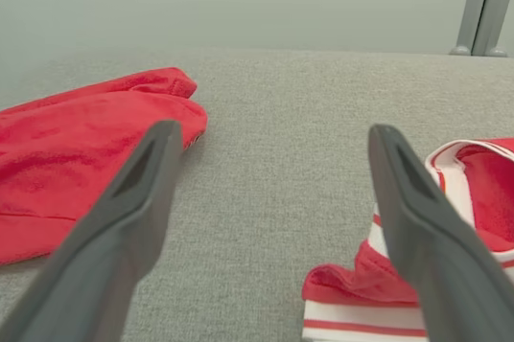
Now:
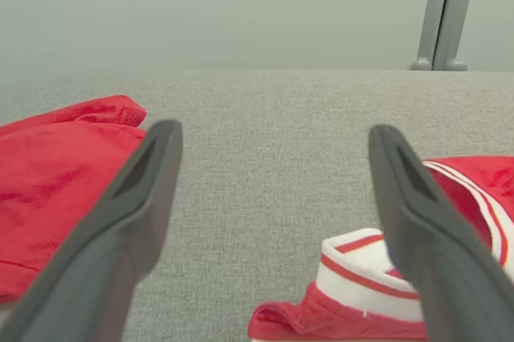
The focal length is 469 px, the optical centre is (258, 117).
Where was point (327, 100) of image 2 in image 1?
[372, 80]
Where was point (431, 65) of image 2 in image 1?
[470, 52]
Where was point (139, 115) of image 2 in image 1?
[190, 87]
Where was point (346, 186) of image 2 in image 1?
hidden
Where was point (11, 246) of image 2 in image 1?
[74, 205]
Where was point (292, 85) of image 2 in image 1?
[337, 65]
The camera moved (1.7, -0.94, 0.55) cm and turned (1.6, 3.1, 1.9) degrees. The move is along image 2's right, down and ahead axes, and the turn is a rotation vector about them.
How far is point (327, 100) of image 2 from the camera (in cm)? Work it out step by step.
In image 1: (372, 80)
Lens distortion: small
Without the rotation = (372, 80) rotated by (-1.6, -3.1, -1.9) degrees = (344, 90)
Parallax in x = 344 − 327 = 17 px
Pixels from centre = 344 − 258 = 86 px
Depth = (focal length × move right − pixels from centre × move ahead) ÷ parallax = (469 × 1.7 − 86 × 0.55) ÷ 17 = (797.3 − 47.3) ÷ 17 = 750 ÷ 17 = 44.1 cm
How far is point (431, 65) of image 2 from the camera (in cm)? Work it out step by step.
In image 1: (470, 52)
Lens distortion: small
Without the rotation = (470, 52) rotated by (-1.6, -3.1, -1.9) degrees = (437, 60)
Parallax in x = 437 − 431 = 6 px, too small to triangulate
Depth by eye ≈ 88.6 cm
